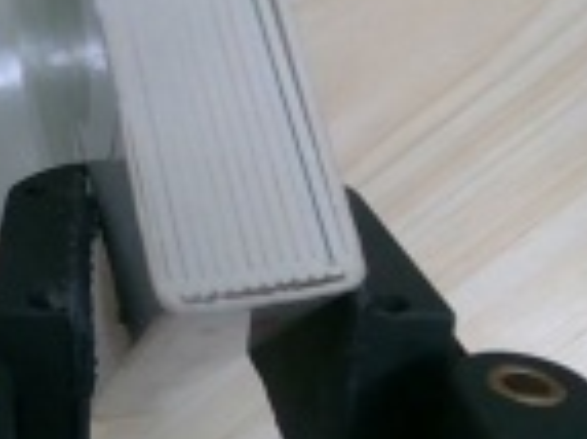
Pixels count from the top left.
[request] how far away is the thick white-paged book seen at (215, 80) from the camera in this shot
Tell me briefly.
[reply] Estimated at 86 millimeters.
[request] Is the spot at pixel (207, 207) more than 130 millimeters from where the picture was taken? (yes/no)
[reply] No
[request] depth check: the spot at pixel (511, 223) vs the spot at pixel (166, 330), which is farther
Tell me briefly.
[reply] Farther: the spot at pixel (511, 223)
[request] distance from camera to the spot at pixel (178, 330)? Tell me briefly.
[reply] 85 millimeters, roughly.
